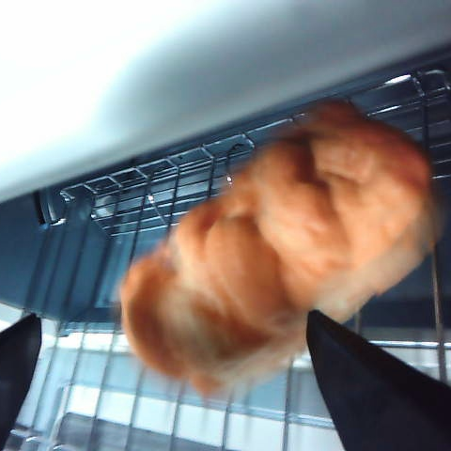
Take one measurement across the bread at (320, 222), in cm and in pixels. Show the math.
Real span ≈ 10.8 cm
Endpoints: (146, 365), (416, 144)
Span in pixels = √((416 − 146)² + (365 − 144)²) = 349 px
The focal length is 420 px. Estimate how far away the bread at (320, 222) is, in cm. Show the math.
Depth = focal length × real span / span in pixels = 420 × 10.8 / 349 = 13.0 cm
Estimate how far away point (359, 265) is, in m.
0.12
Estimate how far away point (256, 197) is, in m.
0.13
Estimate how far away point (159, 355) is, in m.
0.14
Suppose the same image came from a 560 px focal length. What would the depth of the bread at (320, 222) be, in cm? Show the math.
Depth = focal length × real span / span in pixels = 560 × 10.8 / 349 = 17.3 cm
